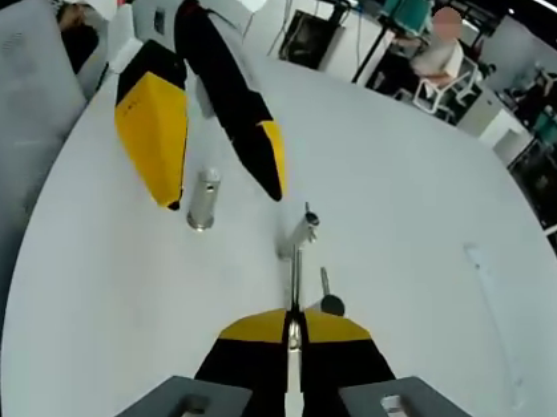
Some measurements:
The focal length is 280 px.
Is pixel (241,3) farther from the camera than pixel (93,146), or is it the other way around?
pixel (93,146)
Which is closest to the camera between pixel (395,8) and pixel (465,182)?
pixel (465,182)
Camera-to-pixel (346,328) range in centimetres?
approx. 9cm
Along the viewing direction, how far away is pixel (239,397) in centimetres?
approx. 5cm
